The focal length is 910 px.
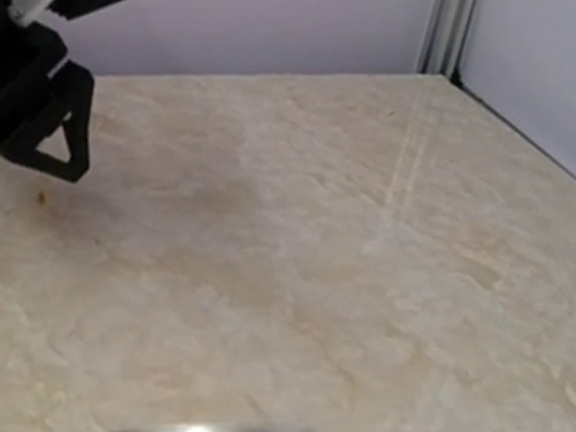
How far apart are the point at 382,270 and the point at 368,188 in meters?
0.113

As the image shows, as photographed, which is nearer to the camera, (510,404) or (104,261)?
(510,404)

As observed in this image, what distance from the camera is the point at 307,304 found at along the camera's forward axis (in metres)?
0.565

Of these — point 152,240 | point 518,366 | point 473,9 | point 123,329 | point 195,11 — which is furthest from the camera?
point 473,9

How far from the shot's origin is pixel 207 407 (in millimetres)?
469

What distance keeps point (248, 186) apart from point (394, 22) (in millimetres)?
386

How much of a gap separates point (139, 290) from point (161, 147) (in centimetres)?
18.8

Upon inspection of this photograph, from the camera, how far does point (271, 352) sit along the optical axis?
1.703 feet

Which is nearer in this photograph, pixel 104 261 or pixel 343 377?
pixel 343 377

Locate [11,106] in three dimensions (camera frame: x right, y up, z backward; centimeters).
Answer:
(-14.6, 5.7, -46.4)

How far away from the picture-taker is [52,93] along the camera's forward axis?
48.2cm

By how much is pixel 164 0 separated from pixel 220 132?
0.584 ft

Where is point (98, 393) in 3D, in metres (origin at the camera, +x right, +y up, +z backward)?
(-0.097, -0.092, -0.460)

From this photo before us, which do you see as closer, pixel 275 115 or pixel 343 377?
pixel 343 377

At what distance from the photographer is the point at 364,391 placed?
506 mm

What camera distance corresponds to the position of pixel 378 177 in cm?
73.4

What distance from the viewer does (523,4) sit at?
0.905m

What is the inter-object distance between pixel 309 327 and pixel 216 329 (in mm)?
58

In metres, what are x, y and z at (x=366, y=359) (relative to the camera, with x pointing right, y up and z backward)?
(0.046, -0.084, -0.531)

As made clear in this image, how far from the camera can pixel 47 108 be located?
476mm

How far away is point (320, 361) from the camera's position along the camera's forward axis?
52.0cm

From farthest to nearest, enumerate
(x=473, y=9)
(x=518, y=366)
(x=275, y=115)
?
(x=473, y=9), (x=275, y=115), (x=518, y=366)

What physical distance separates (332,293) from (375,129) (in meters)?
0.270
